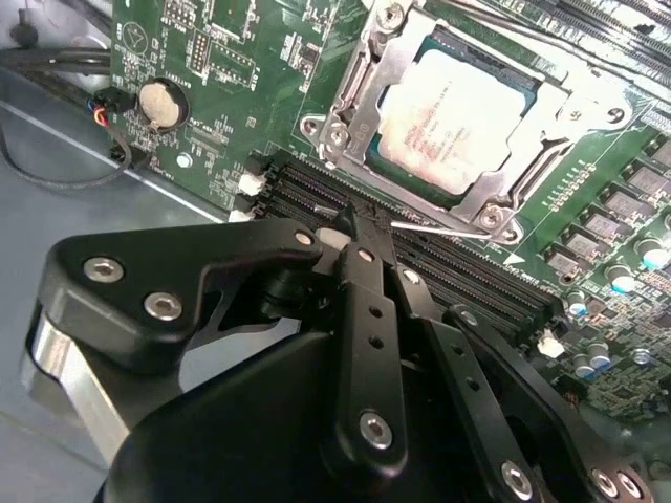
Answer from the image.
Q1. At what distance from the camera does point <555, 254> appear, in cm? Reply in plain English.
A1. From where the picture was taken, point <555, 254> is about 16.4cm away.

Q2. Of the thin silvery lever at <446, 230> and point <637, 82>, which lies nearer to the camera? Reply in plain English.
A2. Comparing the thin silvery lever at <446, 230> with point <637, 82>, the nearer to the camera is point <637, 82>.

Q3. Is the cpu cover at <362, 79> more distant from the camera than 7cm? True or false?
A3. true

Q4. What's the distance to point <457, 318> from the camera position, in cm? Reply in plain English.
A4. Seen from the camera, point <457, 318> lies at a depth of 11.5cm.

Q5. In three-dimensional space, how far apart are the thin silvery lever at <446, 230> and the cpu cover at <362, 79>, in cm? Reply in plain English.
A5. The distance of the thin silvery lever at <446, 230> from the cpu cover at <362, 79> is about 7.2cm.

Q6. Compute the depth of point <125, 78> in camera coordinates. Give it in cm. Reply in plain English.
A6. In this image, the depth of point <125, 78> is roughly 18.7cm.

